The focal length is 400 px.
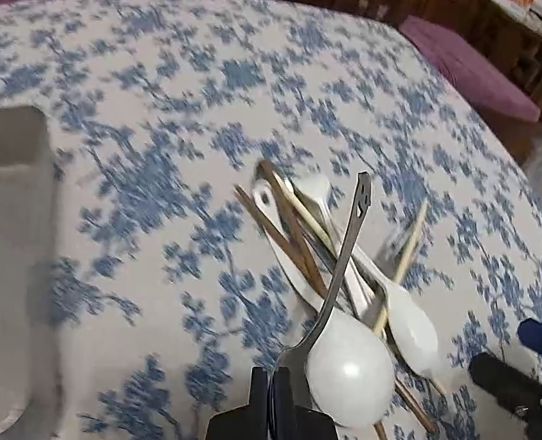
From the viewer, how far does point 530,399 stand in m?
0.131

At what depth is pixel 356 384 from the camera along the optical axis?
190 mm

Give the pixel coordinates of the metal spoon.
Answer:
(339, 268)

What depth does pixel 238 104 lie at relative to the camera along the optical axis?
0.365 metres

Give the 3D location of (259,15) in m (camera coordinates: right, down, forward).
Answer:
(-0.017, -0.313, 0.546)

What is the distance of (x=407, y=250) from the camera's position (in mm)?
267

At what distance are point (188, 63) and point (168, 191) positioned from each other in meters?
0.195

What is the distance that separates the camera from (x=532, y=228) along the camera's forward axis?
38.1cm

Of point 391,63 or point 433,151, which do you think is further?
point 391,63

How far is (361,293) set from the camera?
0.251m

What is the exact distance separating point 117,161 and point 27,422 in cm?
20.0

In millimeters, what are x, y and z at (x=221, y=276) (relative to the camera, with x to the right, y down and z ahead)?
(-30, 34, 239)

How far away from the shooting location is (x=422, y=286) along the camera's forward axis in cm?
27.6

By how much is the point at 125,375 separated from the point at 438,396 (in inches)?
7.54

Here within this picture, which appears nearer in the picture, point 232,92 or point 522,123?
point 232,92

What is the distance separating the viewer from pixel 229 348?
0.210 metres

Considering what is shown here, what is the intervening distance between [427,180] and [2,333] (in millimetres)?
370

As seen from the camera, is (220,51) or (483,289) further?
(220,51)
